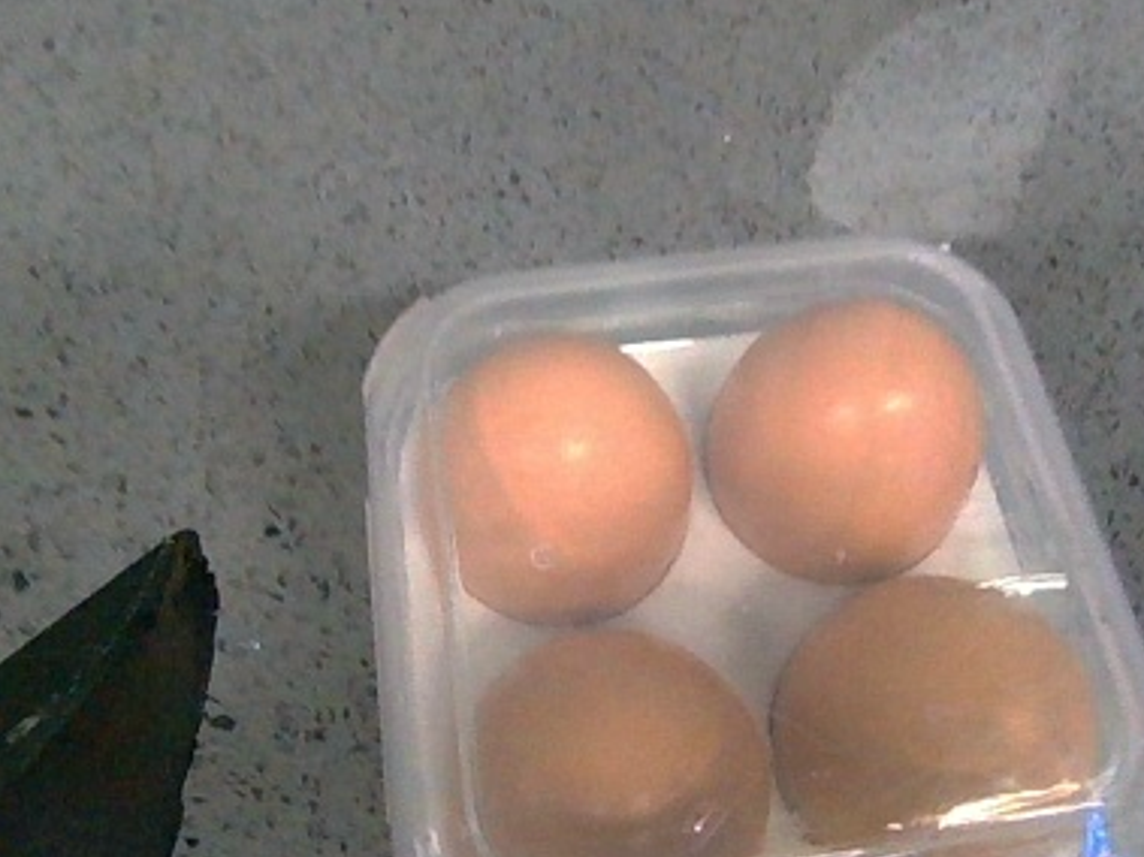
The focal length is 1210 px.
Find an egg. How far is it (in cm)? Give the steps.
Pixel: (849, 426)
Opposite edges: (845, 303), (845, 580)
Size in pixels = 580 − 303 = 277 px
Physical size ≈ 4.1 cm
Depth = focal length × physical size / size in pixels = 1210 × 4.1 / 277 = 17.9 cm
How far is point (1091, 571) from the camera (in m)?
0.16
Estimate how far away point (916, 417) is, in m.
0.17
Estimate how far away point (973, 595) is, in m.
0.16
